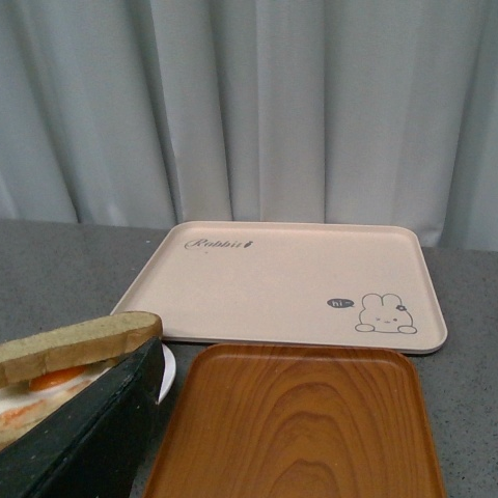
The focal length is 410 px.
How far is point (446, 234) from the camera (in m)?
0.644
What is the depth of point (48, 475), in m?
0.063
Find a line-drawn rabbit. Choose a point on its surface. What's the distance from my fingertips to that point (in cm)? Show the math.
Where the fingertips would meet: at (324, 346), depth ~ 10.0 cm
Line-drawn rabbit: at (383, 313), depth ~ 48.5 cm
Ahead = object depth - fingertip depth = 48.5 - 10.0 = 38.5 cm
Right of the fingertips ~ 9.9 cm
Down from the fingertips ~ 4.8 cm
Total distance = sqrt(ahead**2 + right**2 + down**2) = sqrt(38.5**2 + 9.9**2 + 4.8**2) = 40.0 cm
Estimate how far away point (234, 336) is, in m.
0.458
